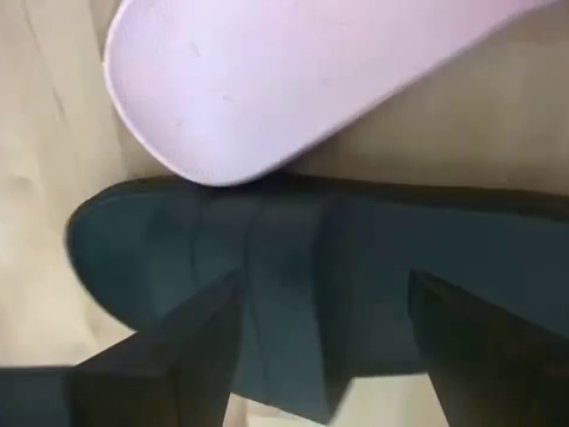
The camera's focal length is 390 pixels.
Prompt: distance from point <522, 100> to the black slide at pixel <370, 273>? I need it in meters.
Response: Estimated: 0.086 meters.

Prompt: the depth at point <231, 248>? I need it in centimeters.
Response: About 13.6 centimeters.

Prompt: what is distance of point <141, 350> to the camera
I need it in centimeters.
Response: Approximately 6.2 centimeters.

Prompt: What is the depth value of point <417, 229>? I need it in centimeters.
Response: 13.5 centimeters or so.

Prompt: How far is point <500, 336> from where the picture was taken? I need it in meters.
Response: About 0.066 meters from the camera.

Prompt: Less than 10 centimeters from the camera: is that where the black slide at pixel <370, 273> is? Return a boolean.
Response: false

